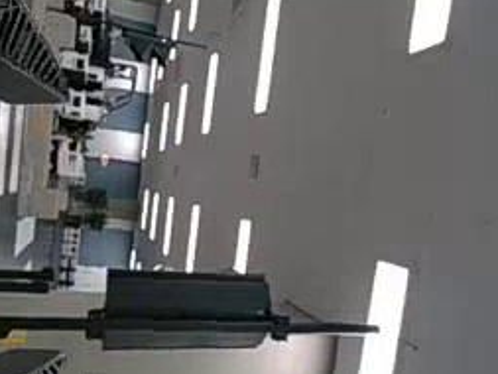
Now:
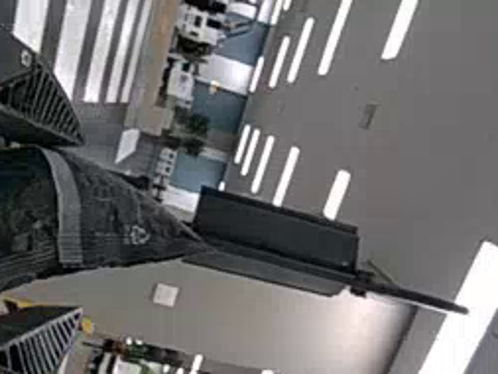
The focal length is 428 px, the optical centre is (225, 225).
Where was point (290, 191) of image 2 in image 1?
[199, 248]
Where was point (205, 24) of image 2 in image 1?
[85, 103]
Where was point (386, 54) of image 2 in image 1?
[258, 108]
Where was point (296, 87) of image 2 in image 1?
[184, 148]
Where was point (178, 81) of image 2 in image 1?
[67, 161]
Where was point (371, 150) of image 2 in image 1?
[264, 196]
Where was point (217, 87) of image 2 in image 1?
[109, 159]
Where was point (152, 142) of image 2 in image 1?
[51, 226]
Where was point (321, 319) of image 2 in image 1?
[254, 371]
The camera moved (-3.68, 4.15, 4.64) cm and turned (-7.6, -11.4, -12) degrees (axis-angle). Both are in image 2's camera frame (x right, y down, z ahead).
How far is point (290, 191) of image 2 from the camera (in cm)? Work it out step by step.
Same point in image 1: (199, 248)
Lens distortion: small
Corrected for the turn = (199, 248) rotated by (7.6, 11.4, 12) degrees = (286, 194)
Disparity in x = 286 - 290 = -4 px, too small to triangulate
Depth by eye ~ 611.1 cm
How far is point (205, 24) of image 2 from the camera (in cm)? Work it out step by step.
Same point in image 1: (85, 103)
Lens distortion: small
Corrected for the turn = (85, 103) rotated by (7.6, 11.4, 12) degrees = (204, 27)
Disparity in y = 27 - 24 = 3 px, too small to triangulate
Depth by eye ~ 856.4 cm
